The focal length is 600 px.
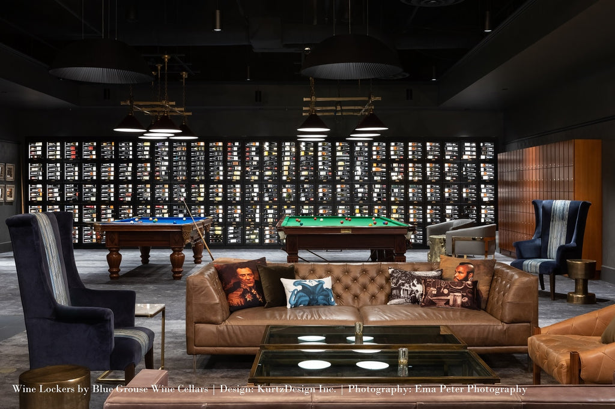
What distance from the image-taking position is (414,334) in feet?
13.1

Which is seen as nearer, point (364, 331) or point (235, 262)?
point (364, 331)

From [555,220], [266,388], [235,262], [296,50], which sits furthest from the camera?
[296,50]

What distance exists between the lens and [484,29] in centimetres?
827

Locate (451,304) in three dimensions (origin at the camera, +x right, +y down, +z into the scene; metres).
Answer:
(1.15, 0.81, 4.84)

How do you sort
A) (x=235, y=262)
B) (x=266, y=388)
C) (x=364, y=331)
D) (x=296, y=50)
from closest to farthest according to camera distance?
1. (x=266, y=388)
2. (x=364, y=331)
3. (x=235, y=262)
4. (x=296, y=50)

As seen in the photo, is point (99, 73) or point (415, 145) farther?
point (415, 145)

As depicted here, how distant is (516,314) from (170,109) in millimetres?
7142

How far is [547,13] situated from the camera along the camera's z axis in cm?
709

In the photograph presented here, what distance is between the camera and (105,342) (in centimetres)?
363

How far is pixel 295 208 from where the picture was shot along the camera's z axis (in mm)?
13844

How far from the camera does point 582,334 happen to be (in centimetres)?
402

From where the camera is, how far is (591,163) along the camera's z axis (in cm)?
920

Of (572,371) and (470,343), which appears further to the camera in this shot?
(470,343)

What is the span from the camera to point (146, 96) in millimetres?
13523

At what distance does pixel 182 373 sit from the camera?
4.45 metres

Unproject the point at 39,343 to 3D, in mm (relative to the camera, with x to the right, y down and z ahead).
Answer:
(-1622, 841, 3654)

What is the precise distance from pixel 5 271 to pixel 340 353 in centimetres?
833

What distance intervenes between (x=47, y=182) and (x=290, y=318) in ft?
36.4

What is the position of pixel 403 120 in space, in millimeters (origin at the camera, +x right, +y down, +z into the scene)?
(2229, -1952, 13977)

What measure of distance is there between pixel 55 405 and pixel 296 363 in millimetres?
1226

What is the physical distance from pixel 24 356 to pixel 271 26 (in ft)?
20.4

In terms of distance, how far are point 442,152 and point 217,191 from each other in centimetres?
524
